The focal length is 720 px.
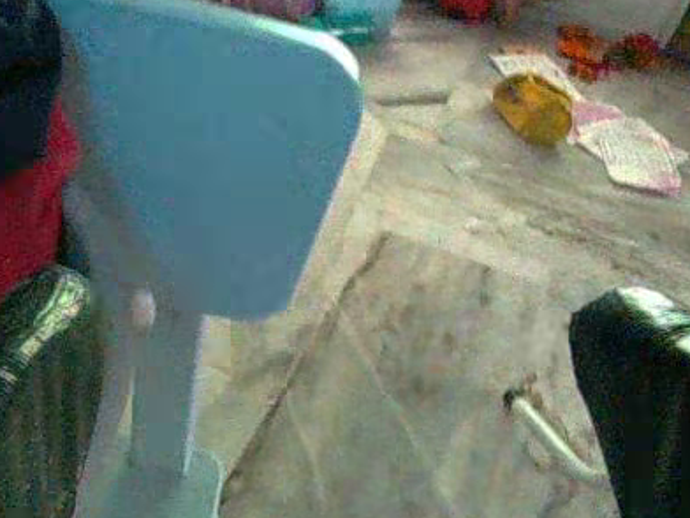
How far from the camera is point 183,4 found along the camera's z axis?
0.356m

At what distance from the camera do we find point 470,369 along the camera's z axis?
1.113 metres

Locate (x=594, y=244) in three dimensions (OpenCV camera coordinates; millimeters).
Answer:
(475, -27, 1417)

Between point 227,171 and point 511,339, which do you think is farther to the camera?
point 511,339

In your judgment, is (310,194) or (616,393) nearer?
(616,393)

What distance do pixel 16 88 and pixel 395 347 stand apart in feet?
2.825

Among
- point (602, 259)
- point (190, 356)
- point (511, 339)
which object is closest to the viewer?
point (190, 356)

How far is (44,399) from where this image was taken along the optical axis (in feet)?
0.248

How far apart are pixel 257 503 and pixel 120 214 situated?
57.5cm

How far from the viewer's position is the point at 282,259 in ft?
1.391

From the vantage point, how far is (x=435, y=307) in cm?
119.5

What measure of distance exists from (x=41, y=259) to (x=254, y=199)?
0.136 meters

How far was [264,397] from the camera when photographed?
99.3 cm

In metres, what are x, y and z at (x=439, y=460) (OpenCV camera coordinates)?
(0.127, 0.276, 0.983)

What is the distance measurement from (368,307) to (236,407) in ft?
0.968

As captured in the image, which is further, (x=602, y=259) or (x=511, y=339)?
(x=602, y=259)

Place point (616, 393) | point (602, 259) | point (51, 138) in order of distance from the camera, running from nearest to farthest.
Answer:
point (616, 393) < point (51, 138) < point (602, 259)

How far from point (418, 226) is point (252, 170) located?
38.13 inches

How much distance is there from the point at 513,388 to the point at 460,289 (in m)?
0.208

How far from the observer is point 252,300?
0.443 metres

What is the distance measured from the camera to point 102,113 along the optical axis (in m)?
0.379

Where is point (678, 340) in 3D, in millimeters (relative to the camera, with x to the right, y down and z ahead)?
(38, 9, 84)

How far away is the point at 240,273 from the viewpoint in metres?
0.433
